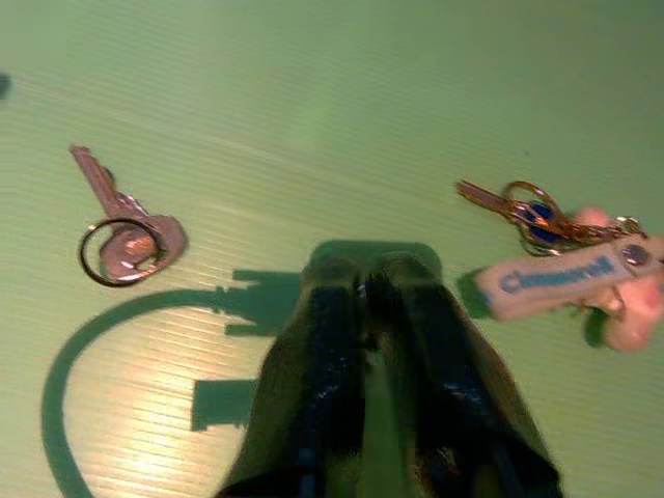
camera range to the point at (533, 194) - 15.3 centimetres
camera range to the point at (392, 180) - 14.6 centimetres
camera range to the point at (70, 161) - 12.7 centimetres
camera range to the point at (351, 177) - 14.4 centimetres
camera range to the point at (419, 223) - 14.4 centimetres
